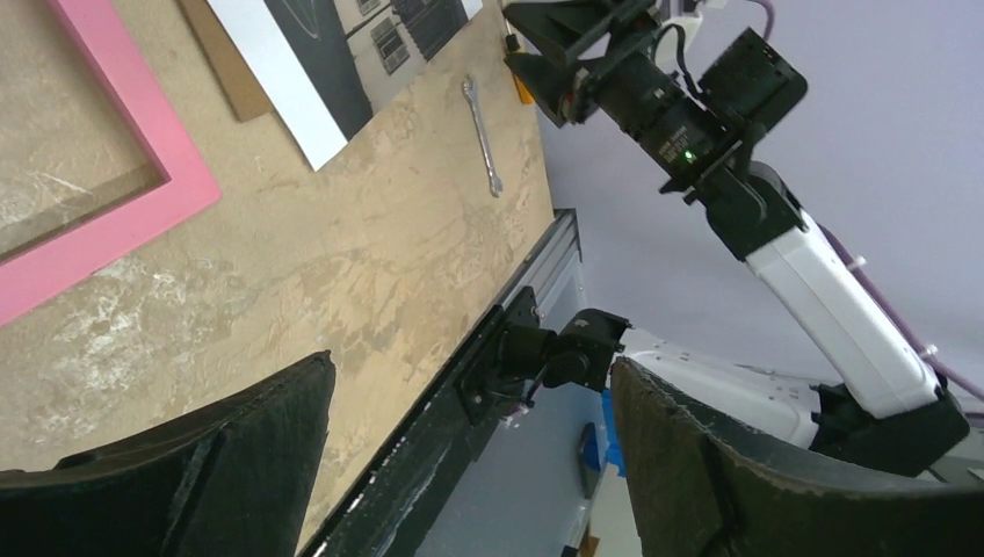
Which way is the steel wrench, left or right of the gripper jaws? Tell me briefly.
Pretty sure it's left.
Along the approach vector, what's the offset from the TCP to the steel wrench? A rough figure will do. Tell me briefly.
Still 42 cm.
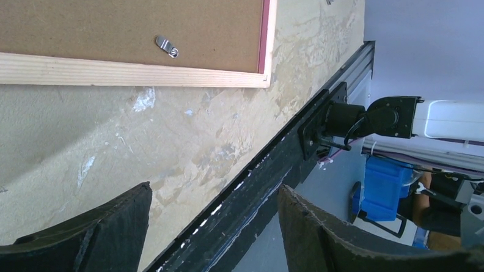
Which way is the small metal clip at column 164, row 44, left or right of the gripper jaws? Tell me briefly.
Pretty sure it's left.
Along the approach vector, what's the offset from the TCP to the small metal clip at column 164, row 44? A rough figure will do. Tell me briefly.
Still 11 cm.
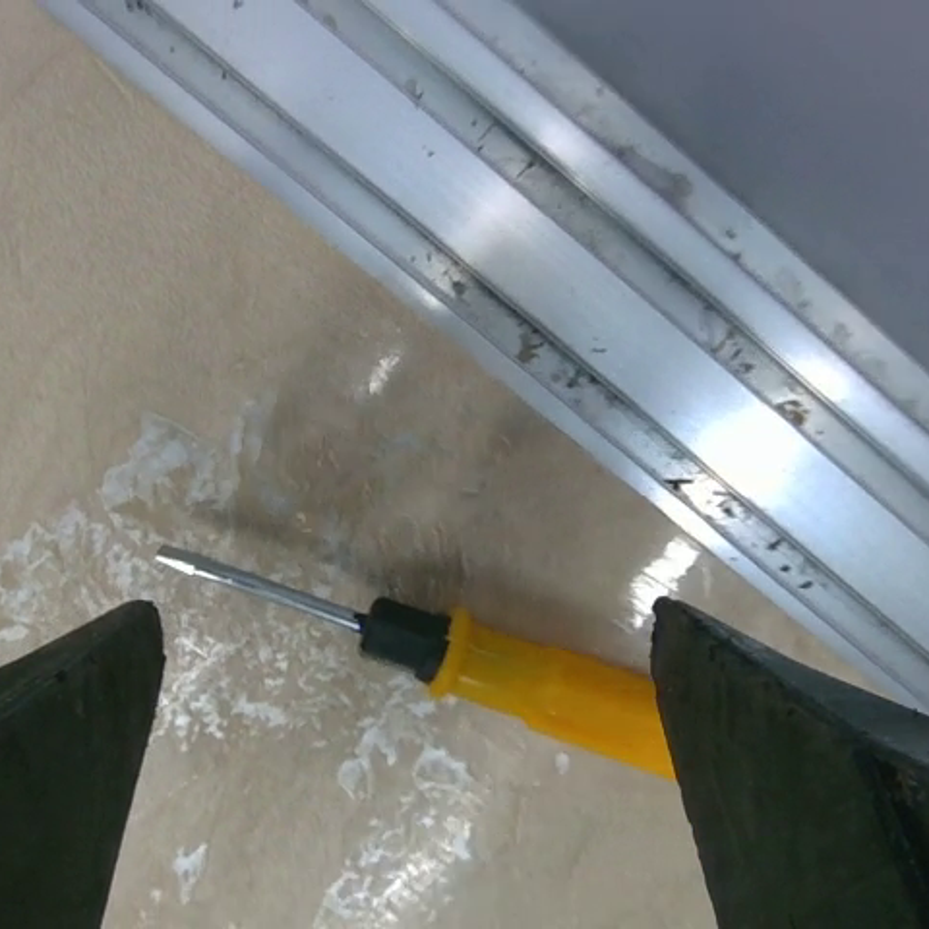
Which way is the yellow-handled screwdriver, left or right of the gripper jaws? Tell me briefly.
Pretty sure it's right.
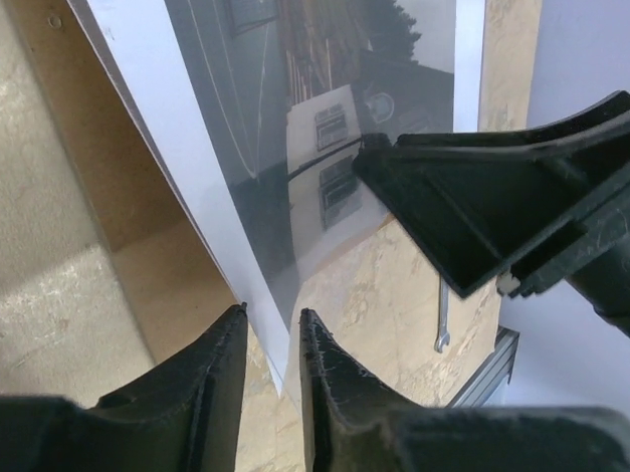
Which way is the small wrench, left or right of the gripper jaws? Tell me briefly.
Pretty sure it's right.
